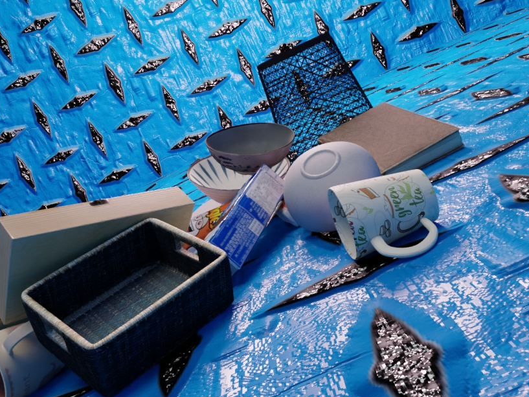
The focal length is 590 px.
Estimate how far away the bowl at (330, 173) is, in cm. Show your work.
Opposite edges: (356, 144), (292, 224)
Physical size ≈ 13.5 cm
Size in pixels = √((356 − 292)² + (224 − 144)²) = 102 px
Depth = focal length × physical size / size in pixels = 590 × 13.5 / 102 = 78.1 cm
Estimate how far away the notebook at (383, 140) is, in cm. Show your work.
Opposite edges: (318, 139), (462, 145)
Physical size ≈ 22.7 cm
Size in pixels = √((462 − 318)² + (145 − 139)²) = 144 px
Depth = focal length × physical size / size in pixels = 590 × 22.7 / 144 = 93.0 cm
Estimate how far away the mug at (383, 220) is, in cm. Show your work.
Opposite edges: (330, 211), (438, 211)
Physical size ≈ 11.3 cm
Size in pixels = 438 − 330 = 108 px
Depth = focal length × physical size / size in pixels = 590 × 11.3 / 108 = 61.7 cm
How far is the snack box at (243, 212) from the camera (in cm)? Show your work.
Opposite edges: (274, 171), (222, 250)
Physical size ≈ 13.1 cm
Size in pixels = √((274 − 222)² + (250 − 171)²) = 95 px
Depth = focal length × physical size / size in pixels = 590 × 13.1 / 95 = 81.4 cm
